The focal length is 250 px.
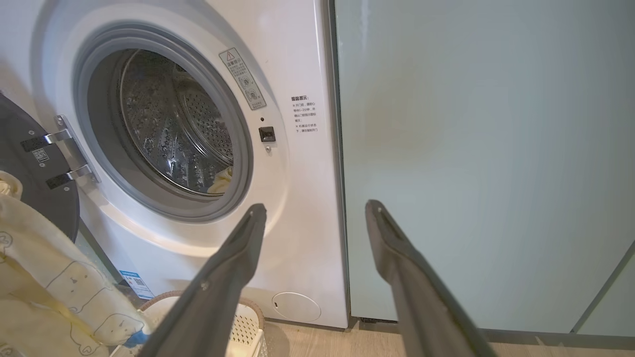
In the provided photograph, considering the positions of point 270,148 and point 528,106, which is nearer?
point 528,106

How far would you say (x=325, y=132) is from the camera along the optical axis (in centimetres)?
32.0

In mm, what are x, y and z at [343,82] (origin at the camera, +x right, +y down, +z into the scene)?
(30, -115, 284)

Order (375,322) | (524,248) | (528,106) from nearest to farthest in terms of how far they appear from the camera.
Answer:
1. (528,106)
2. (524,248)
3. (375,322)

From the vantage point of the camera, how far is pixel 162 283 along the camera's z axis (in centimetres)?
60.0

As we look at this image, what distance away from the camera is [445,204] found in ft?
1.119

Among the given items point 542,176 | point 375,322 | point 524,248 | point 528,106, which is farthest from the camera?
point 375,322

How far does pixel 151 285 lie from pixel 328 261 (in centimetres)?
50.7

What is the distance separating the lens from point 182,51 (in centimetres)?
32.1

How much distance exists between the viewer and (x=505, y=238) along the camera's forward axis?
1.158 ft

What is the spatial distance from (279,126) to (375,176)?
15.4 cm

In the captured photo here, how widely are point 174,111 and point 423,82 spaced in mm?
588

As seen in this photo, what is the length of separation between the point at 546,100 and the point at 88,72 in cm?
63.1

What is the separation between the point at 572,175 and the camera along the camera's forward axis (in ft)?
0.953

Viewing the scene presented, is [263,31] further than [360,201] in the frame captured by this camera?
No

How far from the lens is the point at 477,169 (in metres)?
0.309

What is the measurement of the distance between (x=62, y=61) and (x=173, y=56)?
21.3 centimetres

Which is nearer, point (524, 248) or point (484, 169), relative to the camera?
point (484, 169)

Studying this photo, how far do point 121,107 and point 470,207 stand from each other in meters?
0.647

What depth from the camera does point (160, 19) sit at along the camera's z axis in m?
0.302

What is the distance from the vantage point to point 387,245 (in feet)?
0.260

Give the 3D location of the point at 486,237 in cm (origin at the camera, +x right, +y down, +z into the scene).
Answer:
(25.2, 8.6, 35.7)

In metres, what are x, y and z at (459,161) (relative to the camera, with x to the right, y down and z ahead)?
(0.181, -0.023, 0.308)
